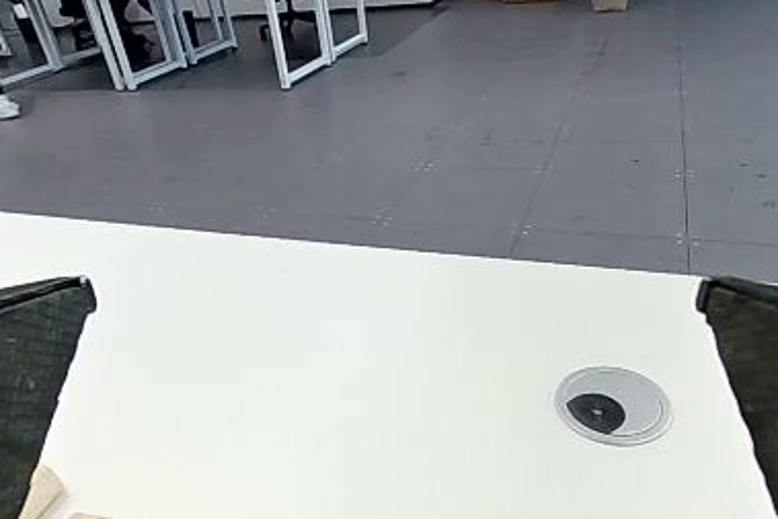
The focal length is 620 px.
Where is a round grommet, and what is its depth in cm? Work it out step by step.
Position in the image: (612, 407)
Edge pixels: (557, 406), (670, 406)
Span in the image = 670 − 557 = 113 px
Actual span ≈ 5.6 cm
Distance = focal length × actual span ÷ span in the image = 620 × 5.6 ÷ 113 = 30.7 cm
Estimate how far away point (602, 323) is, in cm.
38.5
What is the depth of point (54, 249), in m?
0.594
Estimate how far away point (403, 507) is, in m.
0.296
